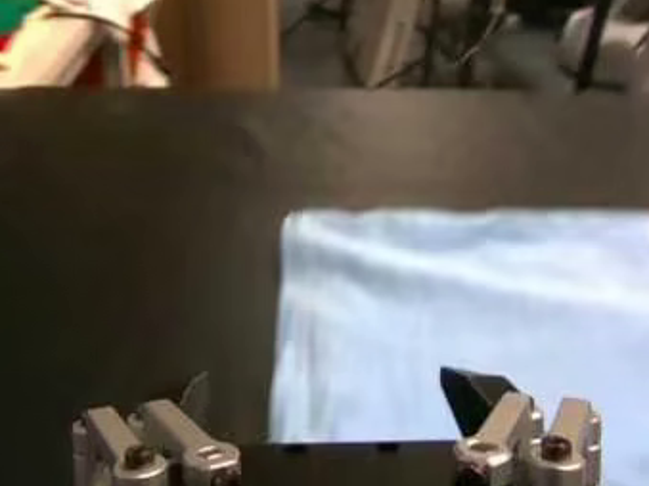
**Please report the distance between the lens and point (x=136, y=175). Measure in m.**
0.486 meters.

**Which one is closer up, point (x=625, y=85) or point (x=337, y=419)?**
Point (x=337, y=419).

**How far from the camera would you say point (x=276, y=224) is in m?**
0.437 meters.

